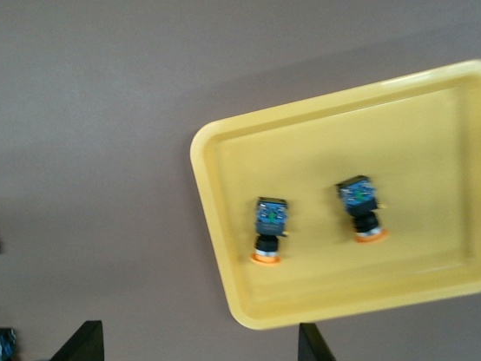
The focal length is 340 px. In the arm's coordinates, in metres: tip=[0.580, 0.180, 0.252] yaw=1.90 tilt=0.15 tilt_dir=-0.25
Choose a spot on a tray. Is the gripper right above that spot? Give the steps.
Tray: pixel (442, 122)
Spot straight below the gripper: (233, 207)
Offset right in the image ≈ 0.238 m
Offset up in the image ≈ 0.100 m
Image right, in the arm's axes = (cos(yaw), sin(yaw)) = (cos(1.90), sin(1.90)) = (-0.323, 0.946)
Image up, in the arm's axes = (-sin(yaw), cos(yaw)) = (-0.946, -0.323)
Move = offset right × image right + offset up × image up = 0.238 × (-0.323, 0.946) + 0.100 × (-0.946, -0.323) = (-0.171, 0.193) m
Target = tip + move = (0.580, 0.180) + (-0.171, 0.193) = (0.409, 0.373) m
Length of the move = √((-0.171)² + 0.193²) = 0.258 m
Lined up (within 0.02 m)? 0.258 ≥ 0.02, so no
